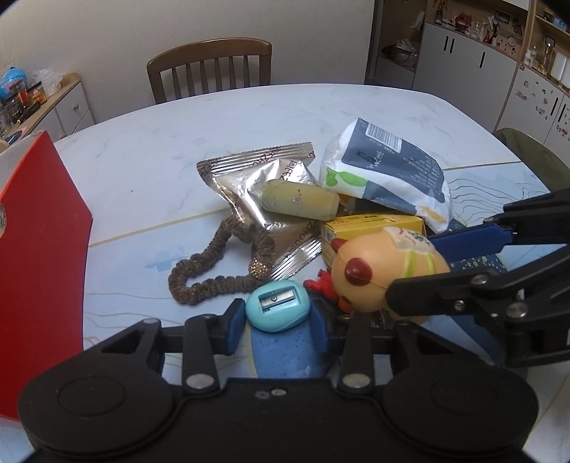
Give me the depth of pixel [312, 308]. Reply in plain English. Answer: The depth is 13.2 cm.
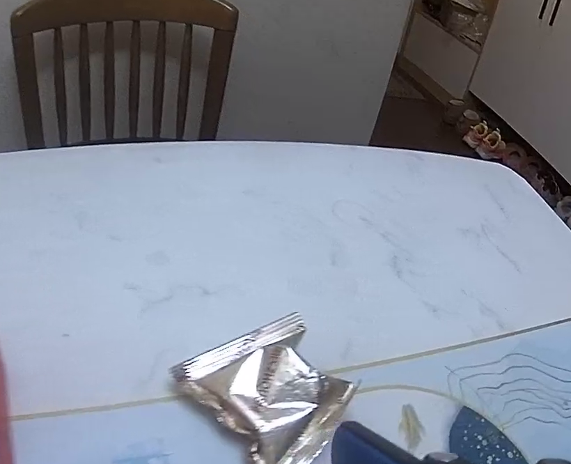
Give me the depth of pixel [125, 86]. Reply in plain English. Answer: The depth is 101.9 cm.
